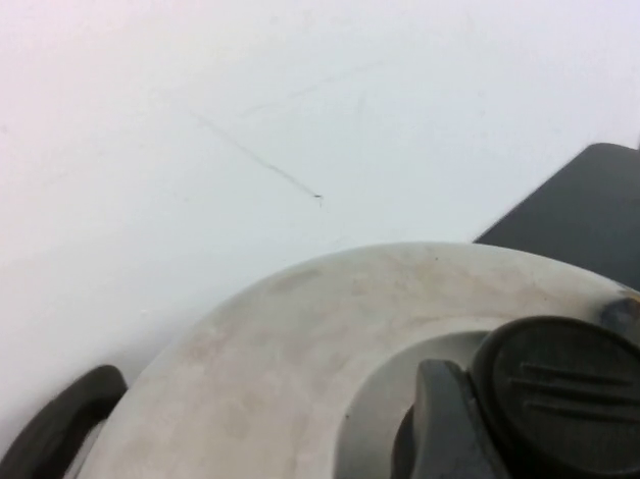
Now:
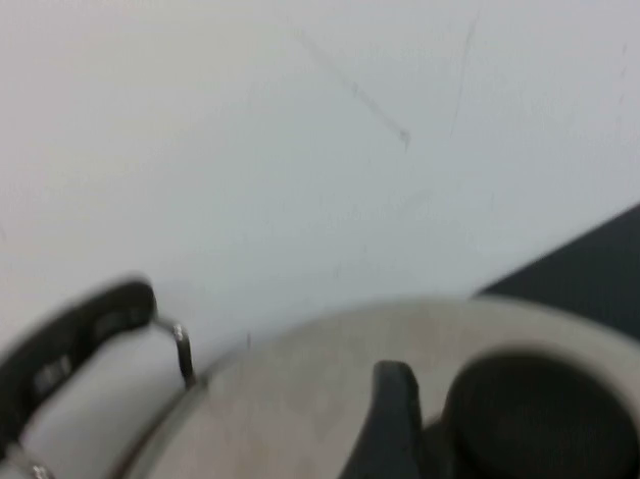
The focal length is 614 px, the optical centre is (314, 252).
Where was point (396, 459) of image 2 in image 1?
on the gripper
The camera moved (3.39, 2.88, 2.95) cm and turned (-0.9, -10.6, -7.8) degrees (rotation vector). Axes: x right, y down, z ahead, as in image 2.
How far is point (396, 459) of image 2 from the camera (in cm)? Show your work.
In image 1: it moves with the camera, so can't triangulate
Depth: about 7.8 cm
